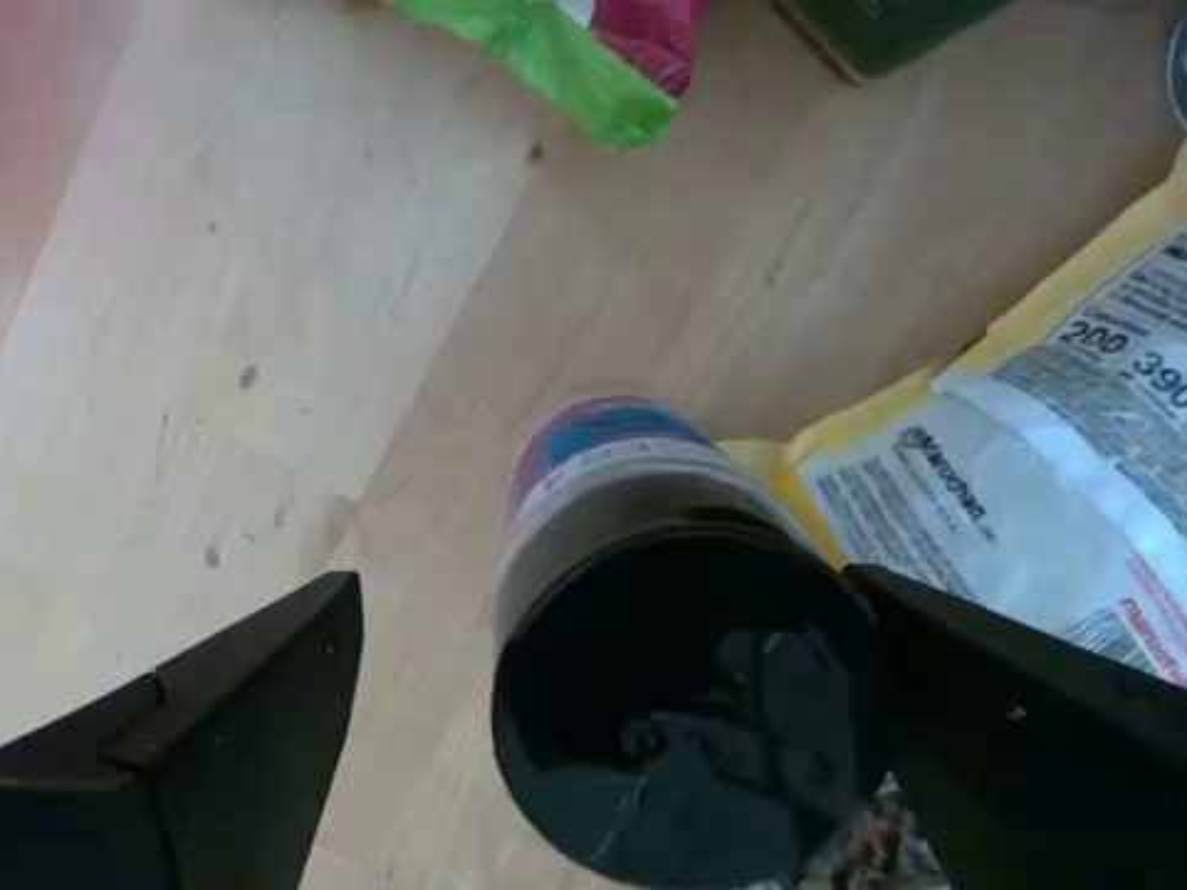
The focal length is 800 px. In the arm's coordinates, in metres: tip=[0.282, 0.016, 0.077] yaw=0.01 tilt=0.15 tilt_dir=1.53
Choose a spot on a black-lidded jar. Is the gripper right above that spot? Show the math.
Black-lidded jar: pixel (673, 648)
Going straight down, the gripper lands at: (592, 592)
Gap right in the image ≈ 0.006 m
Gap up in the image ≈ 0.004 m
Image right, in the arm's axes = (cos(yaw), sin(yaw)) = (cos(0.01), sin(0.01)) = (1.000, 0.010)
Image up, in the arm's axes = (-sin(yaw), cos(yaw)) = (-0.010, 1.000)
Move = gap right · image right + gap up · image up = 0.006 · (1.000, 0.010) + 0.004 · (-0.010, 1.000) = (0.006, 0.004) m
Goal = tip + move = (0.282, 0.016) + (0.006, 0.004) = (0.288, 0.020) m
Distance to move = √(0.006² + 0.004²) = 0.007 m
Lined up (within 0.02 m)? 0.007 < 0.02, so yes
